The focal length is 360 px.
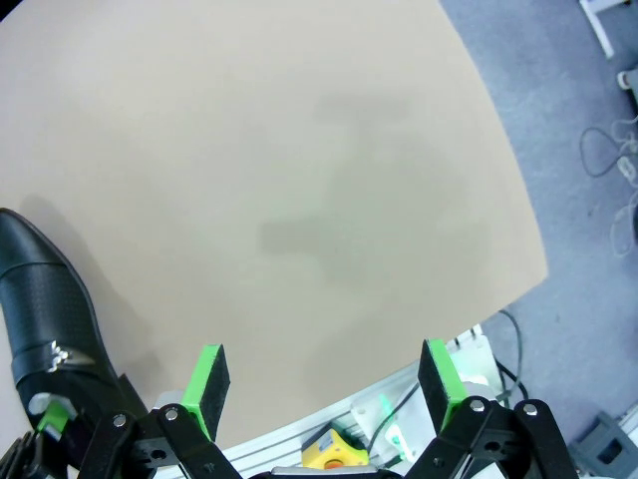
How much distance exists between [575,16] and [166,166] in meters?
1.933

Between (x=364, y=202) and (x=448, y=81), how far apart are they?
5.87 inches

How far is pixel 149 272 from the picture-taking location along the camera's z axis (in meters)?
0.326

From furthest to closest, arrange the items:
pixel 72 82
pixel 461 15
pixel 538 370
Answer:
pixel 538 370
pixel 461 15
pixel 72 82

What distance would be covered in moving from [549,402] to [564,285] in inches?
25.91

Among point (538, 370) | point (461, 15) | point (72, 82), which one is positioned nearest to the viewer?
point (72, 82)

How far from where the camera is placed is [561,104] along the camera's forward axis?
122.5 centimetres

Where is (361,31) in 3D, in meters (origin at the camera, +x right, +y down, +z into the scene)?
(0.040, -0.204, 0.299)

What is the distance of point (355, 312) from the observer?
1.162 feet

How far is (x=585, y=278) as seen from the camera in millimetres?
1394

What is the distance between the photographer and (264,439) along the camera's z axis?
531 mm

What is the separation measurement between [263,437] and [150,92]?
1.692 ft

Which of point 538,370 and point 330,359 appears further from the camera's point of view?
point 538,370

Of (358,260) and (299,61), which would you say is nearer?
(299,61)

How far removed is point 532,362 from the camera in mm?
1437

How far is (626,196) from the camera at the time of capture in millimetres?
1343

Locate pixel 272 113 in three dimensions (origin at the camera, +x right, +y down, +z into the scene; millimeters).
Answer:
(-41, -120, 308)

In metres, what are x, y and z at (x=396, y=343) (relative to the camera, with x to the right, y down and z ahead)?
(0.081, 0.101, 0.367)

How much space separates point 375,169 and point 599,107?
5.492 ft

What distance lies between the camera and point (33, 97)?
27.4 cm

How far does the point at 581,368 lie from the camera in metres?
1.500

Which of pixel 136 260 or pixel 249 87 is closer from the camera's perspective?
pixel 249 87

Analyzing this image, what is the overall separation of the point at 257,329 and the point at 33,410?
9.02 inches
